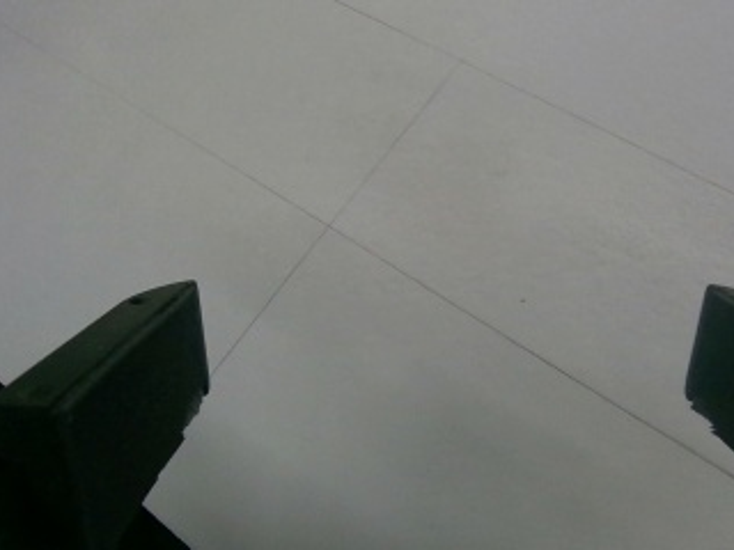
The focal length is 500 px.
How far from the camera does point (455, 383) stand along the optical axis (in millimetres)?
164

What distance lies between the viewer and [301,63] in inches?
8.52

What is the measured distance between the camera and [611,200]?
180 millimetres

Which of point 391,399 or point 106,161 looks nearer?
point 391,399

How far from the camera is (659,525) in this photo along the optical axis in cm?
14.4

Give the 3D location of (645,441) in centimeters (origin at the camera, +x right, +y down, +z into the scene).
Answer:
(8.9, 5.3, 15.2)

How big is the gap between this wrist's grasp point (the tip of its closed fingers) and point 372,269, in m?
0.07

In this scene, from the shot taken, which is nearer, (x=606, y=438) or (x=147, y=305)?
(x=147, y=305)

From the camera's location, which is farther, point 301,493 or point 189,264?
point 189,264

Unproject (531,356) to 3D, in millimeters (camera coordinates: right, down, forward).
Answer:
(55, 27, 165)

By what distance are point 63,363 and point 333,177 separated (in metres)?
0.14

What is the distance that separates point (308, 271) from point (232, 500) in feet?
0.26

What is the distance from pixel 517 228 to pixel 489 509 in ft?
0.32

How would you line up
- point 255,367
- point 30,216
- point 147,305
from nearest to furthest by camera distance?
point 147,305
point 255,367
point 30,216

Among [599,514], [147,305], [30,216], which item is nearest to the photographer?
[147,305]

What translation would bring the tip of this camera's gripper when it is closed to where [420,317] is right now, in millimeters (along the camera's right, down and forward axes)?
(3, 6, 62)

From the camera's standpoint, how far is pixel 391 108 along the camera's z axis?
204mm

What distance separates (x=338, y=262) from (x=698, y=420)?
131mm

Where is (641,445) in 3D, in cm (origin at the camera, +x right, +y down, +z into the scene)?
(8.7, 5.4, 15.2)

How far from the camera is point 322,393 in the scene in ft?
0.55

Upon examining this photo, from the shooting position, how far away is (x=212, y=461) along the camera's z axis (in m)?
0.16

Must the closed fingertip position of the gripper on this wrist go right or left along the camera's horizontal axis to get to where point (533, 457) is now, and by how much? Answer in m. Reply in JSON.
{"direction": "right", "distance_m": 0.037}

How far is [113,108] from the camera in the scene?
0.22m

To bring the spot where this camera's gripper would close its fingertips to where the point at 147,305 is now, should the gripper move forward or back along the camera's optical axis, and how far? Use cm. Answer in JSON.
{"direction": "back", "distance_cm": 3.2}

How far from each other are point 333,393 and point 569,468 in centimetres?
7.9

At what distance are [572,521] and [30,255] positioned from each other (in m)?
0.21

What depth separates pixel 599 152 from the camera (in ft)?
0.62
